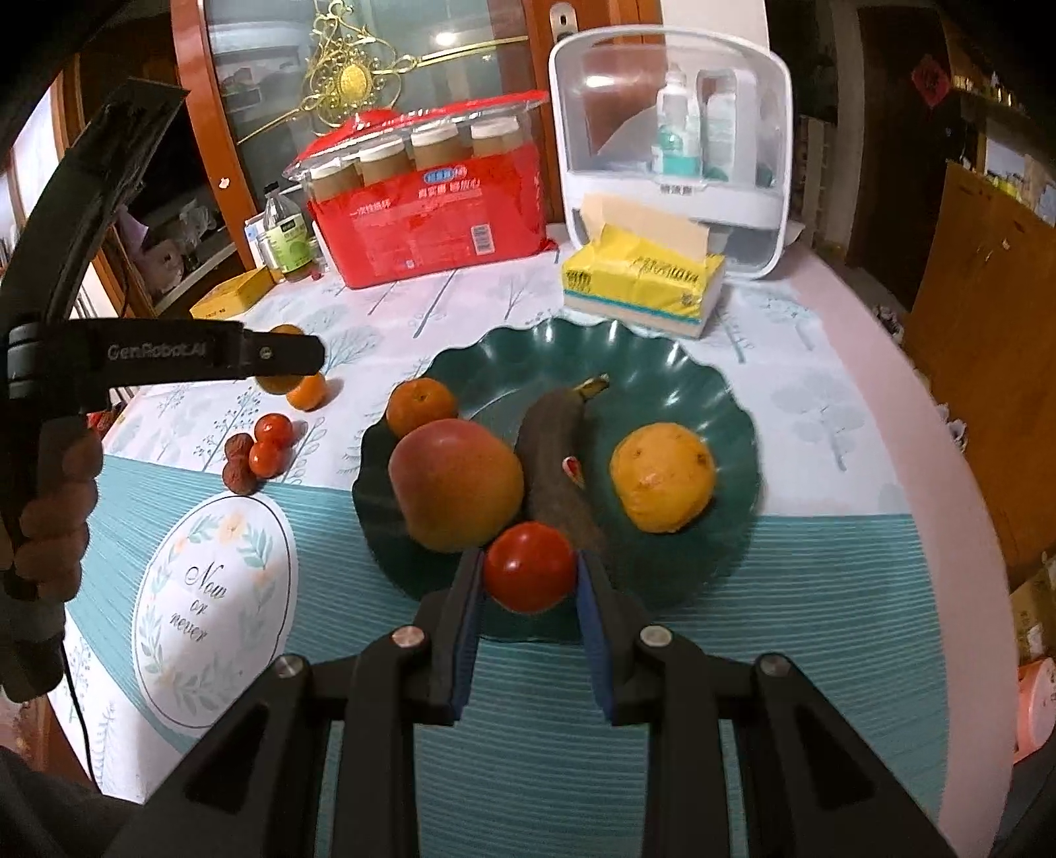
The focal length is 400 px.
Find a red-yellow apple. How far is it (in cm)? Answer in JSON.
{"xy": [456, 486], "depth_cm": 17.3}
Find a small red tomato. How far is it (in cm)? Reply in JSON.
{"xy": [530, 566], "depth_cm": 10.7}
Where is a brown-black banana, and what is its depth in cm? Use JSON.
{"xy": [555, 456], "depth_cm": 20.3}
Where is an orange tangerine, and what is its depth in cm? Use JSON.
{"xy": [421, 406], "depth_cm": 24.0}
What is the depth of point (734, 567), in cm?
18.7
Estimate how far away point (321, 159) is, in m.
0.339
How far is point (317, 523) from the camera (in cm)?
24.2
